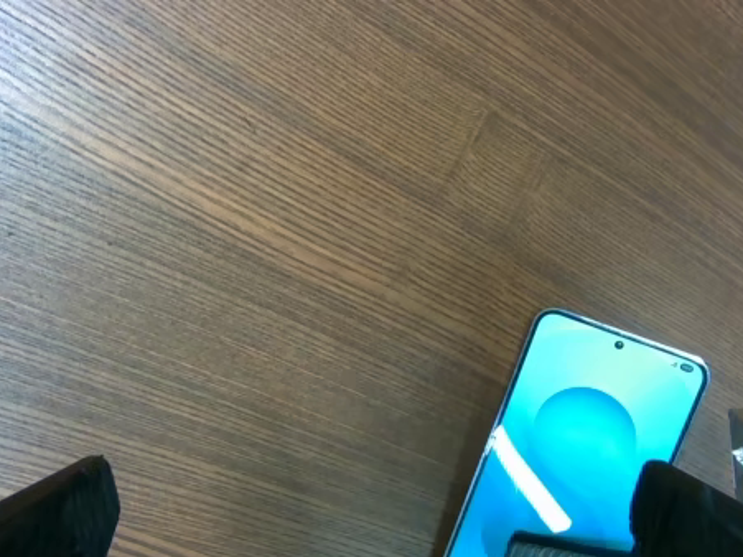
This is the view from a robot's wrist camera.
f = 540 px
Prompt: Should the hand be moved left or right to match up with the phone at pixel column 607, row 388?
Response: right

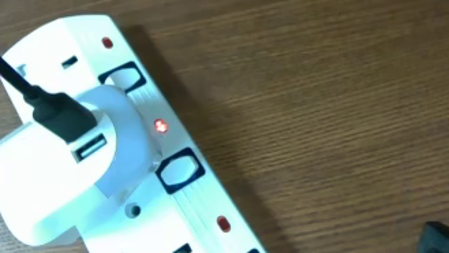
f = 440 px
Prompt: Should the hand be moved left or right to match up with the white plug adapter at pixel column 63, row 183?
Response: left

